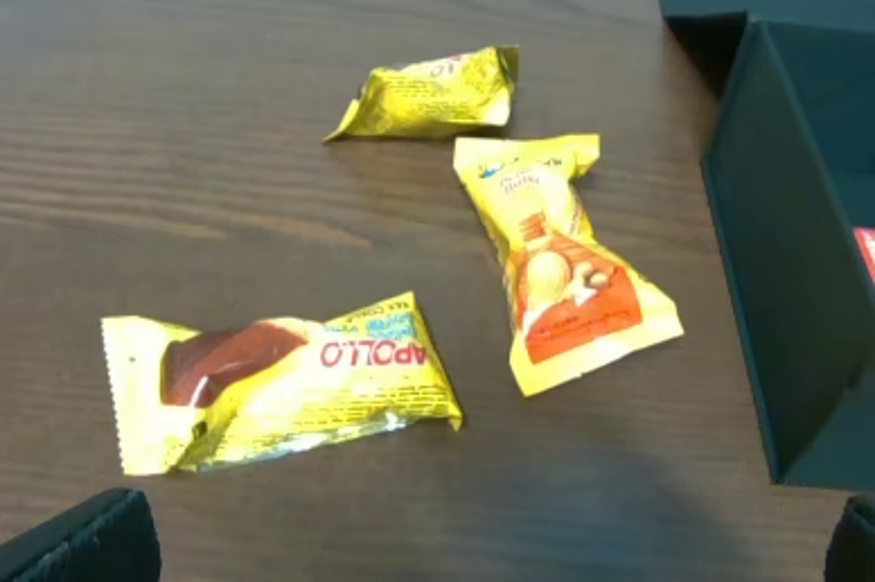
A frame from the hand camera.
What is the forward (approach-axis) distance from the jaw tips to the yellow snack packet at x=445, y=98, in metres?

0.289 metres

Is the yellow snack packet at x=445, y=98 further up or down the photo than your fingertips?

Up

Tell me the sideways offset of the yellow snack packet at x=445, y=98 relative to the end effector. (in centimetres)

Left 2.1 centimetres

